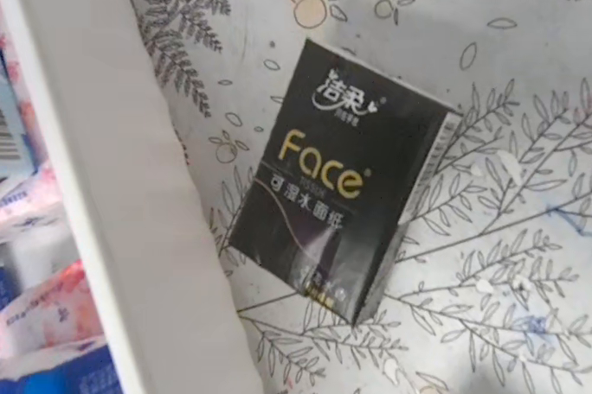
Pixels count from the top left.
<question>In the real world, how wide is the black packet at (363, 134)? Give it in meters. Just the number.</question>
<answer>0.044</answer>
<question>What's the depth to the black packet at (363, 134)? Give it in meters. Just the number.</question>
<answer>0.155</answer>
